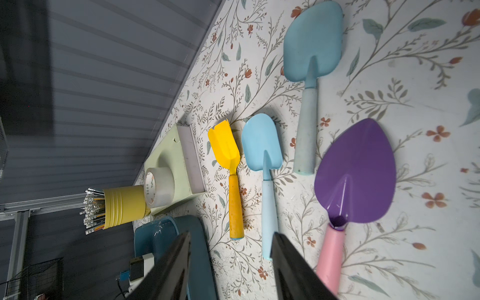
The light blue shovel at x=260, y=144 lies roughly 0.19 meters from the fingertips.
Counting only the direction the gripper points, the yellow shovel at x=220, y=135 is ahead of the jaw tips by 0.25 meters.
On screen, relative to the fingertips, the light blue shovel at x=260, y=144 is higher.
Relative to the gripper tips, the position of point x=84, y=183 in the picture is higher.
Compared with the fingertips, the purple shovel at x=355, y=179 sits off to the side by 0.12 meters to the right.
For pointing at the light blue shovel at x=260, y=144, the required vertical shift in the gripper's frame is down.
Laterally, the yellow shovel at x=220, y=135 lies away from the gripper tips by 0.03 meters to the left.
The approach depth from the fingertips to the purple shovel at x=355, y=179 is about 0.08 meters.
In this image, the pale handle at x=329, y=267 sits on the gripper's right.
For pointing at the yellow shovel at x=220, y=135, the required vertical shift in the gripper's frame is down.
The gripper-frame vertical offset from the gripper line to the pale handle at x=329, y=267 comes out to 0.11 meters down.
